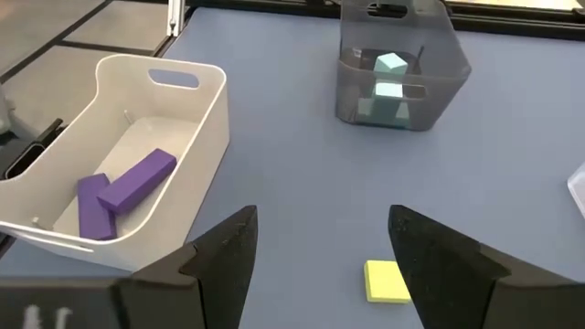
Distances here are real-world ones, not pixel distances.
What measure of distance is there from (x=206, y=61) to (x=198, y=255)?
43.9cm

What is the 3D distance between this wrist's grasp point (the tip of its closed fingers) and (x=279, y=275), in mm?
161

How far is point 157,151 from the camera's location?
0.305m

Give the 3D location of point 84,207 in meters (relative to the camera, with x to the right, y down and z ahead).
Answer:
(-0.191, 0.039, 0.266)

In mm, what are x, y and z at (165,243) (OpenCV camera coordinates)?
(-99, 60, 227)

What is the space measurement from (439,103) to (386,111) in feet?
0.182

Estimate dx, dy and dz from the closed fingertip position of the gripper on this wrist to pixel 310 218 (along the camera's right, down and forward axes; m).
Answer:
(0.005, 0.033, 0.174)

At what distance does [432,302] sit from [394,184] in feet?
0.793

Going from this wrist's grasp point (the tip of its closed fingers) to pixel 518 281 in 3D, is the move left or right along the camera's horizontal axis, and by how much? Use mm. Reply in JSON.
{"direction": "right", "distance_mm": 32}

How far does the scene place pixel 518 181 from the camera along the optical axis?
1.023 ft

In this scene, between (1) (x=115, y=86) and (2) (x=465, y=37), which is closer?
(1) (x=115, y=86)

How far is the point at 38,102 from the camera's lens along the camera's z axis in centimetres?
153.2

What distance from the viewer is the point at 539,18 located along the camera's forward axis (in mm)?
503

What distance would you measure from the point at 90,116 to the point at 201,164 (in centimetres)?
13.6

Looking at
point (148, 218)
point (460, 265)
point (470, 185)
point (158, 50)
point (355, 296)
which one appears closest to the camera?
point (460, 265)

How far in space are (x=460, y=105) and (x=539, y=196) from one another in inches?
5.71

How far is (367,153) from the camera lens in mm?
335

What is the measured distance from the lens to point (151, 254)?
0.703 ft

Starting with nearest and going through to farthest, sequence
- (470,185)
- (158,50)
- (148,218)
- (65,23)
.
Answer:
(148,218)
(470,185)
(158,50)
(65,23)

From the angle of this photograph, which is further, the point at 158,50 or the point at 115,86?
the point at 158,50

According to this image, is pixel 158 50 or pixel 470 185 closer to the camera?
pixel 470 185

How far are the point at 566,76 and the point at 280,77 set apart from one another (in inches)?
16.46

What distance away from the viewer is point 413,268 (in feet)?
0.286

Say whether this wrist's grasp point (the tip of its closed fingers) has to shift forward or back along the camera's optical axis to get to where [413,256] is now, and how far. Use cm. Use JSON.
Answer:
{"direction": "back", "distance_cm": 2.2}

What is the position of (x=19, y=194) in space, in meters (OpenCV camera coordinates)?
(-0.223, 0.023, 0.237)

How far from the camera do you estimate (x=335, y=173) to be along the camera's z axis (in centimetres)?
31.8

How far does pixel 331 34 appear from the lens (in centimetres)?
50.2
